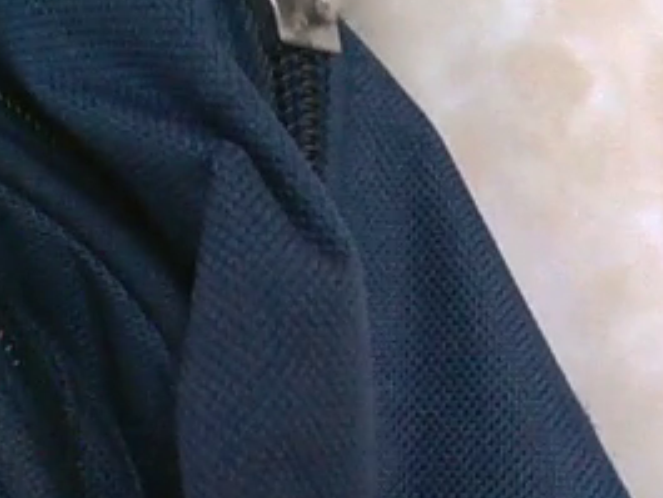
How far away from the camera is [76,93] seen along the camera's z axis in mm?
98

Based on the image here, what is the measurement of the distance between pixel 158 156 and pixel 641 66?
72 millimetres

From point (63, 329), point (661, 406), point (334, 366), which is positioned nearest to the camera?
point (334, 366)

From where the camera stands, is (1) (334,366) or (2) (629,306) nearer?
(1) (334,366)

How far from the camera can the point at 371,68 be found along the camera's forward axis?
0.373 feet

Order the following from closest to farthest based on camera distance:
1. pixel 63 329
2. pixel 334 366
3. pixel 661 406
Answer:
pixel 334 366
pixel 63 329
pixel 661 406

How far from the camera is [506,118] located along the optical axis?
139 mm

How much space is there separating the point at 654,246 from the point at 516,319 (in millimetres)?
31

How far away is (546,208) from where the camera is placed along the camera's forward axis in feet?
0.44

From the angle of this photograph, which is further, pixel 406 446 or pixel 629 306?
pixel 629 306

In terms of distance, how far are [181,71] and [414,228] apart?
3.1 cm

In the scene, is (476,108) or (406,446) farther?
(476,108)

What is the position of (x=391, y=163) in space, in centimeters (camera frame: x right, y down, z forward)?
(0.6, -0.9, 11.0)

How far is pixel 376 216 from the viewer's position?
0.353ft

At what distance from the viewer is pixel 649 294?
12.9 centimetres

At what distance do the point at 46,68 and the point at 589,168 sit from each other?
0.236 feet

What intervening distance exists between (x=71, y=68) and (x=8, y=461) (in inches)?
1.54

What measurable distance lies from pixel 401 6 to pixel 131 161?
0.06 meters

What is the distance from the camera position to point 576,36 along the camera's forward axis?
0.14 meters

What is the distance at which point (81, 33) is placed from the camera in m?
0.10

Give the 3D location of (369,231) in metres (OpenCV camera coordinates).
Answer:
(0.004, -0.002, 0.107)

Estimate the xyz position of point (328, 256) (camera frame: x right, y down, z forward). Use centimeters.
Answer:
(0.0, 0.1, 8.5)

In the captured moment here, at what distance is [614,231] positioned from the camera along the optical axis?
0.13 m
